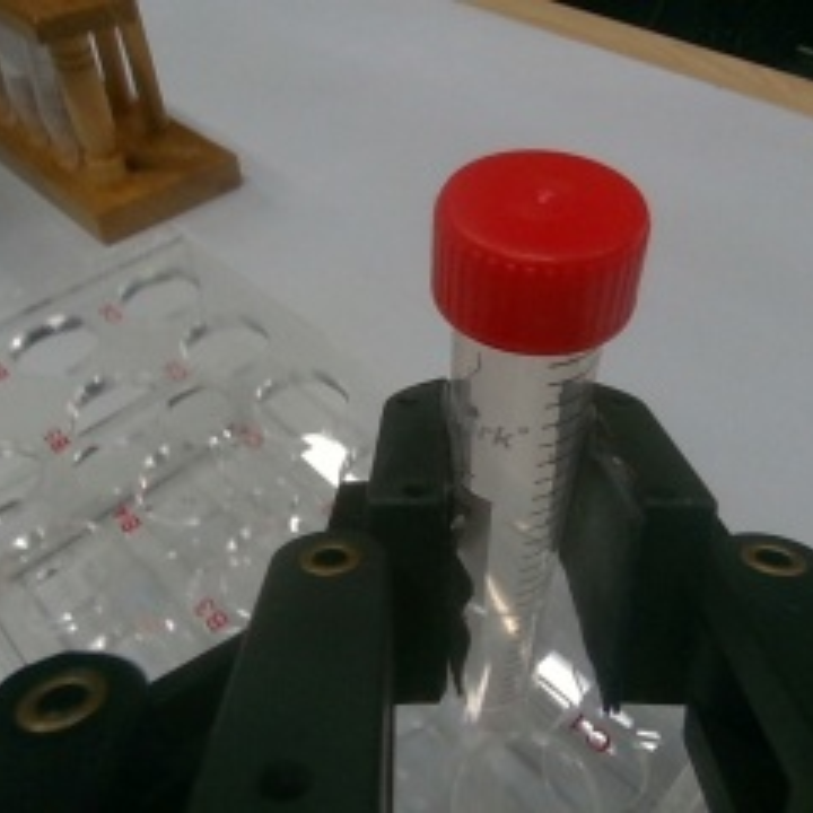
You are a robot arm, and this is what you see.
What's the minimum gripper opening that fits around the red cap (millimeters)?
Close to 16mm.
